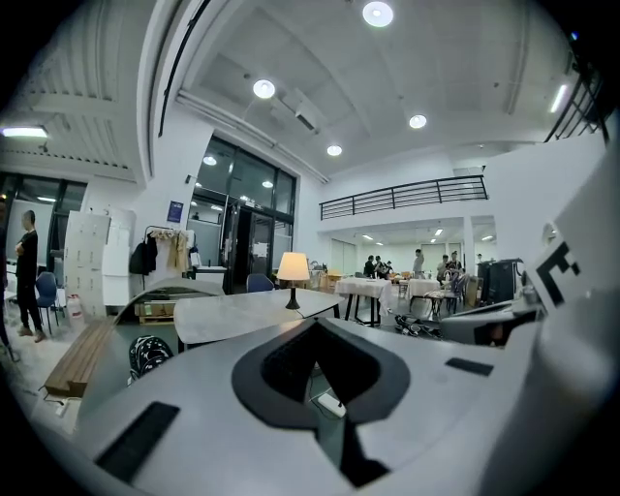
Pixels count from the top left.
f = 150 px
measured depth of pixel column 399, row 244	22 feet
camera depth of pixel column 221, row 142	11 feet
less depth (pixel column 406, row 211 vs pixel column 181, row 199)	pixel column 181, row 199
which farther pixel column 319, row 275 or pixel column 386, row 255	pixel column 386, row 255
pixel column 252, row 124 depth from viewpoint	11 feet
